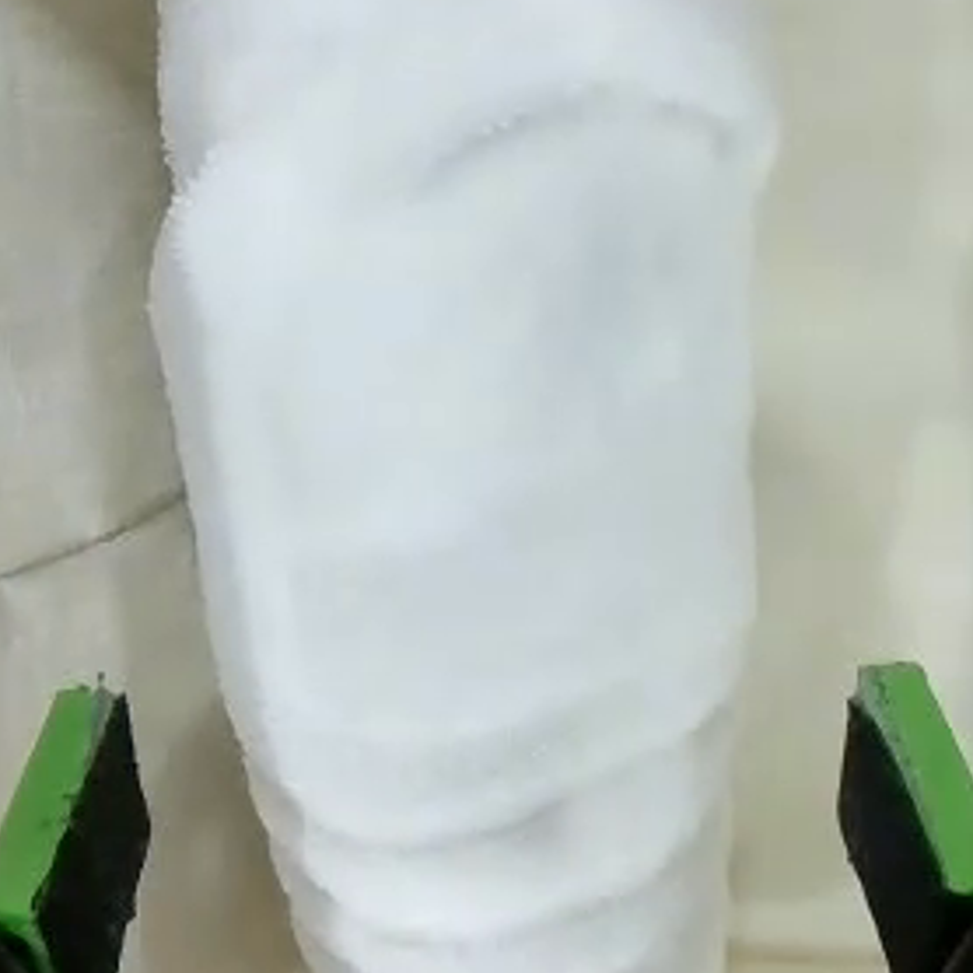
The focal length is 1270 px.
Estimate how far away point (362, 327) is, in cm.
14.8
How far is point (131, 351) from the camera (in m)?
0.20
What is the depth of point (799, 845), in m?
0.26
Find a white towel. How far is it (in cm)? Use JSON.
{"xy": [463, 89], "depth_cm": 13.8}
